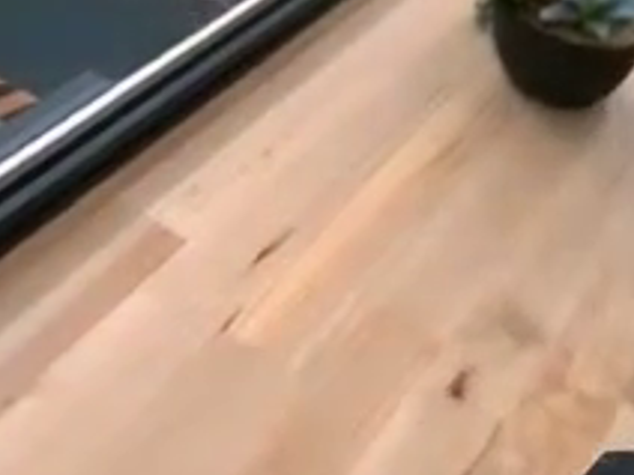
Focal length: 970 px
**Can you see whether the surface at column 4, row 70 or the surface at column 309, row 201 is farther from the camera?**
surface at column 4, row 70

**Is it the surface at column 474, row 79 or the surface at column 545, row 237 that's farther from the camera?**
surface at column 474, row 79

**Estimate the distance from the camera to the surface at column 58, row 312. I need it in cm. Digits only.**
45.5

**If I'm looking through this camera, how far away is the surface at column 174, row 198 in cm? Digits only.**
50.8

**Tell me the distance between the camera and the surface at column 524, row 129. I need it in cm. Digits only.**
57.3

